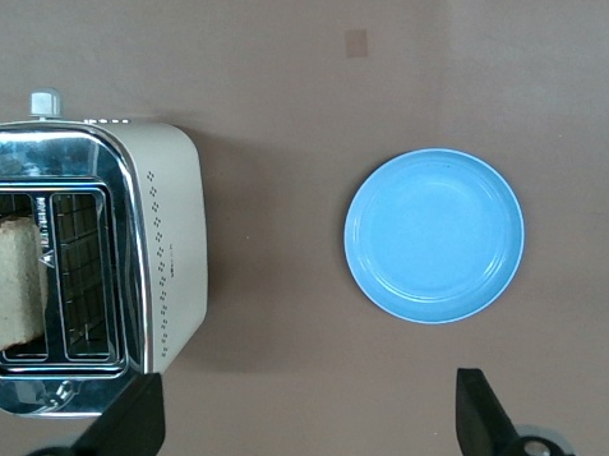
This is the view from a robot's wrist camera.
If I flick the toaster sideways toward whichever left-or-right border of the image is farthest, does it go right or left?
Right.
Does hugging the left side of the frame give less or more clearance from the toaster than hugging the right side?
Less.
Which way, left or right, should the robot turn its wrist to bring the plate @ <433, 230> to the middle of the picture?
Right.
